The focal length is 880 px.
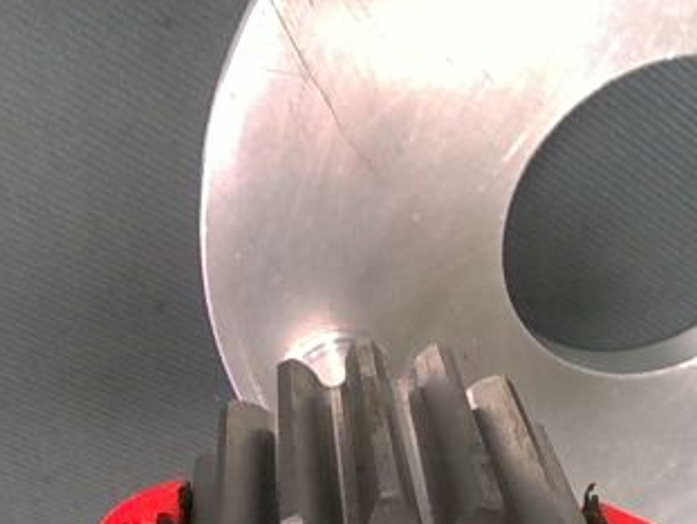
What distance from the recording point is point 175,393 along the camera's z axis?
0.461 ft

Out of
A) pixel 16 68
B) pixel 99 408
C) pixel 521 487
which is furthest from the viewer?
pixel 99 408

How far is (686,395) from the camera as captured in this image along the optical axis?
152 mm

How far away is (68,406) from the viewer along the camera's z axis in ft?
0.454

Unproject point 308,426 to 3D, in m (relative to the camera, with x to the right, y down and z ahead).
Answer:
(-0.004, 0.016, 0.086)

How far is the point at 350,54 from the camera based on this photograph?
118 mm

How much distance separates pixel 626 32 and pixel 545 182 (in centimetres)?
2.5

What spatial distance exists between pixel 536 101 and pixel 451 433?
0.193 feet

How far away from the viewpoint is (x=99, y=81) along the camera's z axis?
0.119m

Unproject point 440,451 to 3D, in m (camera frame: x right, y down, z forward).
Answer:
(0.009, 0.018, 0.083)

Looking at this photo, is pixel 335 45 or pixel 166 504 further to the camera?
pixel 335 45

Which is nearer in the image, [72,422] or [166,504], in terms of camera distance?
[166,504]

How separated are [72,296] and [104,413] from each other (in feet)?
0.071

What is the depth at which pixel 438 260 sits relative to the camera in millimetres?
132

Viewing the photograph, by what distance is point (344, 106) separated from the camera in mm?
120

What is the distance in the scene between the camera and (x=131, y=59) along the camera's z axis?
11.9 centimetres

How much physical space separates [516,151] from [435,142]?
0.040 ft

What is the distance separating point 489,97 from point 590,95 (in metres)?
0.015

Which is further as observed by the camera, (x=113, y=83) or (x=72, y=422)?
(x=72, y=422)

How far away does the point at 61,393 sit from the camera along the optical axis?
0.137 metres

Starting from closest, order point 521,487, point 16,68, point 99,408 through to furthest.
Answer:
point 521,487
point 16,68
point 99,408

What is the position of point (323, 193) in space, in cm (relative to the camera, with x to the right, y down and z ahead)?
(-0.4, -1.0, 12.5)

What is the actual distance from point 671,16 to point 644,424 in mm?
68
